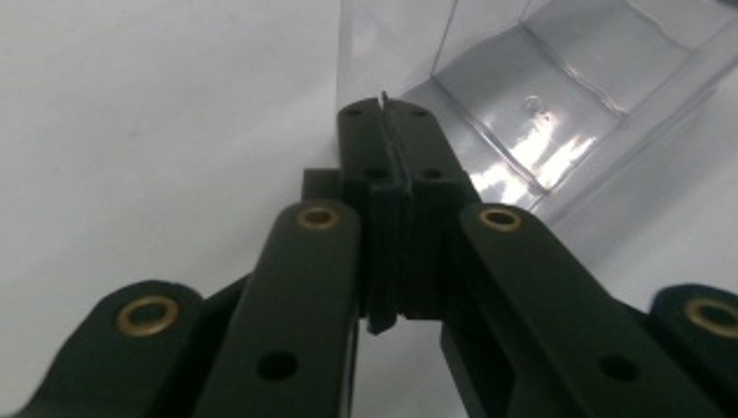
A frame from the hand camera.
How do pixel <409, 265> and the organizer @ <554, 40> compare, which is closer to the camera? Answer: I'd say pixel <409, 265>.
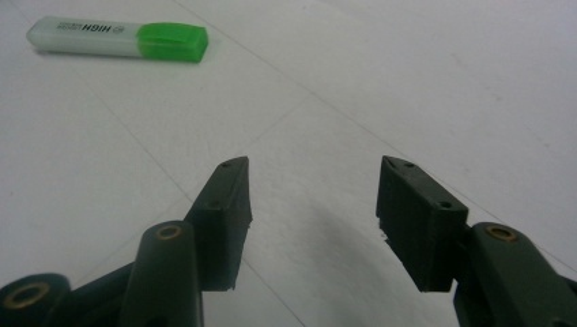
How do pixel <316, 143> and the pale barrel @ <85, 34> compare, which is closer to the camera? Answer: I'd say pixel <316, 143>.
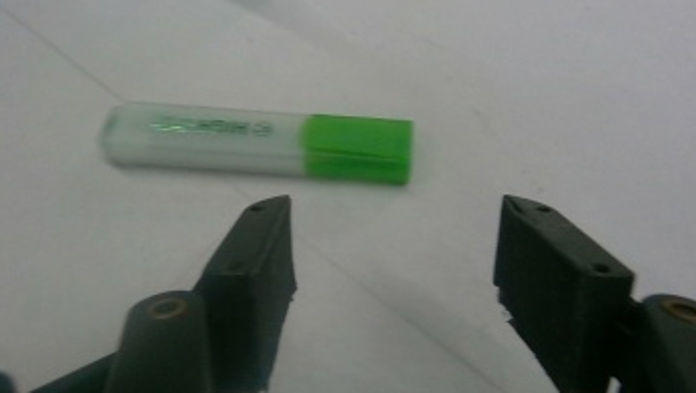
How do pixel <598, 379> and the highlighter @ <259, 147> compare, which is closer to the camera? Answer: I'd say pixel <598, 379>.
